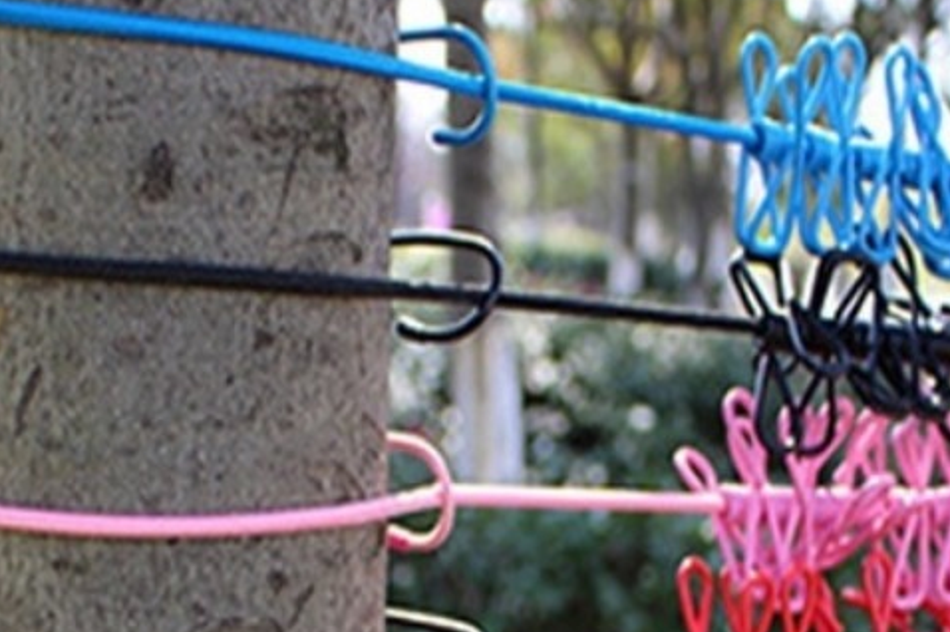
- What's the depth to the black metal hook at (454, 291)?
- Approximately 835mm.
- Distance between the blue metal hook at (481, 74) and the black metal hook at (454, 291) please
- Approximately 65mm.
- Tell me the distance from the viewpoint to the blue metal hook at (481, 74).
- Approximately 813mm.
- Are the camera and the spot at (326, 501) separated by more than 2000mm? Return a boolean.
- False
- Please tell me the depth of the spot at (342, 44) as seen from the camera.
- Approximately 750mm.
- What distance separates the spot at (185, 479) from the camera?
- Approximately 740mm.
